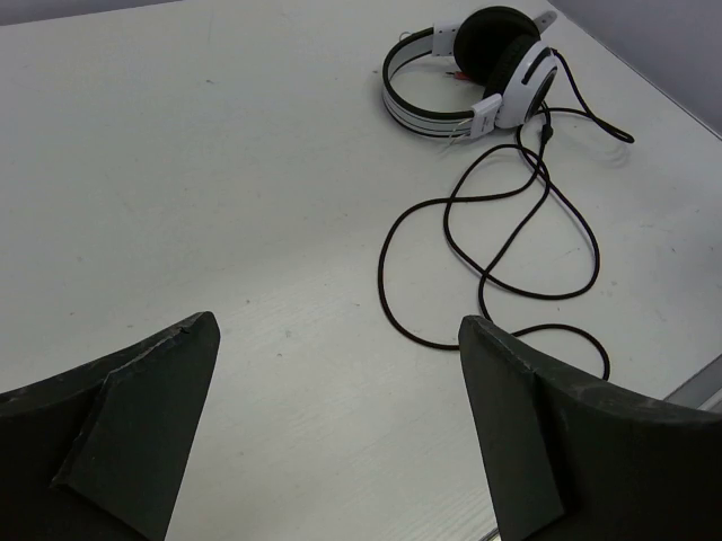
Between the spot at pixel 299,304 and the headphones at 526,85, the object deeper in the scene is the headphones at 526,85.
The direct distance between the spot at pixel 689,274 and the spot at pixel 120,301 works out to 560mm.
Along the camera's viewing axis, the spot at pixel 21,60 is 487mm out.
